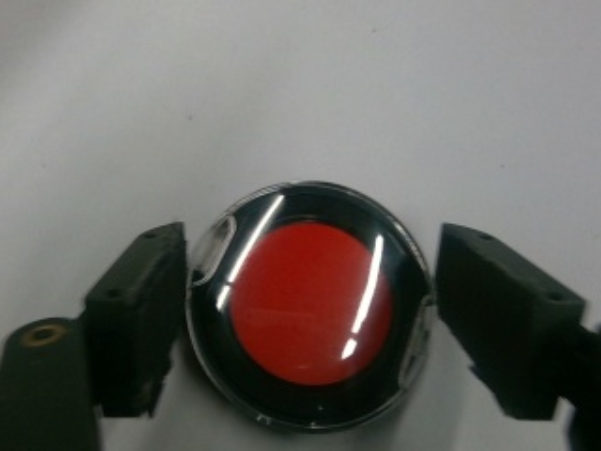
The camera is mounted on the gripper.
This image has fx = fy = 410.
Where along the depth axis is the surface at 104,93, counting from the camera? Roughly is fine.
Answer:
~0.13 m
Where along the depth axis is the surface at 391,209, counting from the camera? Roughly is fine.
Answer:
~0.12 m
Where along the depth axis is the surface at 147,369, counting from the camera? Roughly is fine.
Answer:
~0.07 m
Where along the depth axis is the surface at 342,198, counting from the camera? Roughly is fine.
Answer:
~0.10 m
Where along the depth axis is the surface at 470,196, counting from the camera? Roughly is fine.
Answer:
~0.13 m
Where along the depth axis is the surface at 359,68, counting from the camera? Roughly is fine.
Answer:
~0.14 m
